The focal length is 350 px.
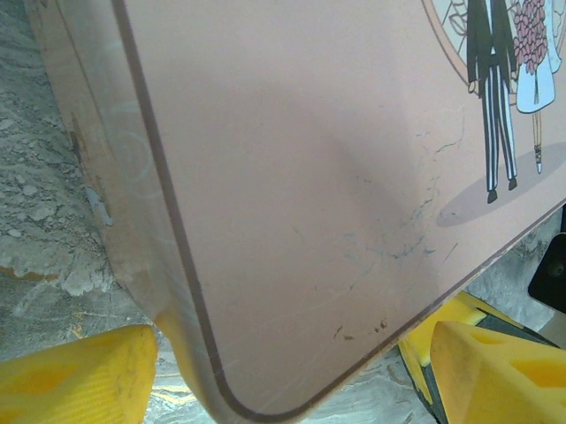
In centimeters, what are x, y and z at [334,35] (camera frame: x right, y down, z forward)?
(1.0, -3.6, 7.1)

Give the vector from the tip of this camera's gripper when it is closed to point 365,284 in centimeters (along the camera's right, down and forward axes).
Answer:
(1.6, -1.9, -1.5)

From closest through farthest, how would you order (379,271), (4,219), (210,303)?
(210,303), (379,271), (4,219)

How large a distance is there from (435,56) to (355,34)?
29 mm

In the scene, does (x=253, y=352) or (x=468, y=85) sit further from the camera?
(x=468, y=85)

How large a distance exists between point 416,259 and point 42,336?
115mm

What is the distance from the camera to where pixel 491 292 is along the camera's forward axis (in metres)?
0.300

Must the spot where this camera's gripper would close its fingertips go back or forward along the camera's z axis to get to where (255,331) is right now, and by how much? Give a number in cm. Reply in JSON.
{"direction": "back", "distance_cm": 2.9}

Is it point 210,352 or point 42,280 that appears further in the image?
point 42,280

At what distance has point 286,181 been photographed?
2.58 inches

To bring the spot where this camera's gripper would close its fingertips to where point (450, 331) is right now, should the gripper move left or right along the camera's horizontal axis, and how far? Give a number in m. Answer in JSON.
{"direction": "right", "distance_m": 0.038}

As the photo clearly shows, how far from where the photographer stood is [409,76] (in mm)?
84

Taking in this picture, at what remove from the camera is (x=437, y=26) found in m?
0.090

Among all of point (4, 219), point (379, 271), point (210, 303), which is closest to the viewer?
point (210, 303)

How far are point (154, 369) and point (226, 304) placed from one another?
0.049 metres

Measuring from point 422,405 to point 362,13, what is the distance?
258mm

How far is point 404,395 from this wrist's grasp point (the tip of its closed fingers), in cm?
17.9

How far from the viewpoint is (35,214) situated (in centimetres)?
10.5

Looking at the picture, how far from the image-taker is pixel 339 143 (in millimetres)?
72

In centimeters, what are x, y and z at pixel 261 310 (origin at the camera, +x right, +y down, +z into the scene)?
(-0.5, 1.8, 6.4)

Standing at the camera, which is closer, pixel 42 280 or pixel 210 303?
pixel 210 303

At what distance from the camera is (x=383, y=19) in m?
0.079

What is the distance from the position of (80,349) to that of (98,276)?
4.6 centimetres

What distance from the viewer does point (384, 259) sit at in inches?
3.20

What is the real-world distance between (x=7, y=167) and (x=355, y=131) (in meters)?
0.100

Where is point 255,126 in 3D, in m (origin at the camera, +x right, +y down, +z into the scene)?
(-0.006, -0.015, 0.061)

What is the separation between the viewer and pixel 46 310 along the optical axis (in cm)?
10.8
